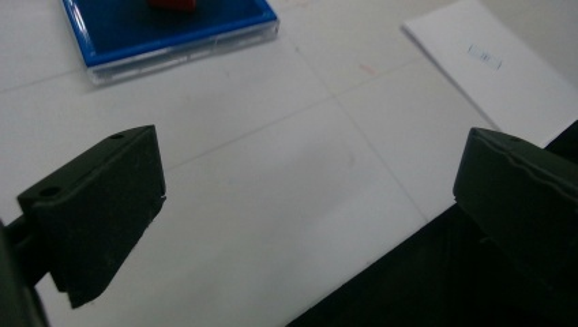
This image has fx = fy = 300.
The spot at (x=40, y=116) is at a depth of 7 inches.
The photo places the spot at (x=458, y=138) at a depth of 9 inches.
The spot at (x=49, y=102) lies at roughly 7 inches from the camera.
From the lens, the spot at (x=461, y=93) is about 9 inches away.
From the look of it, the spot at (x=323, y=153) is 8 inches from the camera.
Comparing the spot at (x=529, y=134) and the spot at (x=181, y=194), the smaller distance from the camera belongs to the spot at (x=181, y=194).
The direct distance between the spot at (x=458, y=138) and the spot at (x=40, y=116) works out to 11 inches.
